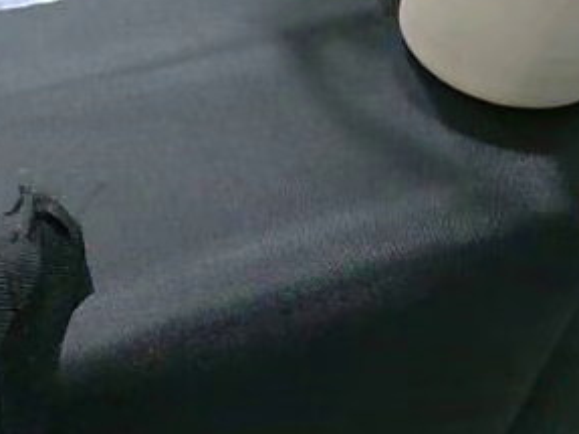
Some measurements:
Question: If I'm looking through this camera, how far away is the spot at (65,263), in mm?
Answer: Its depth is about 97 millimeters.

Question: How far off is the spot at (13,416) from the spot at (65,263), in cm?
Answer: About 2.1 centimeters apart.

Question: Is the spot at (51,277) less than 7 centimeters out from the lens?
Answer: No.

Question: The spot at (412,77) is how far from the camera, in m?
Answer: 0.218 meters or so.

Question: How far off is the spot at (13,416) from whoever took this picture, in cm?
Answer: It's about 8.1 centimeters away.

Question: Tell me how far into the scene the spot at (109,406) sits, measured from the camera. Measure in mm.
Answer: 170 millimeters from the camera.

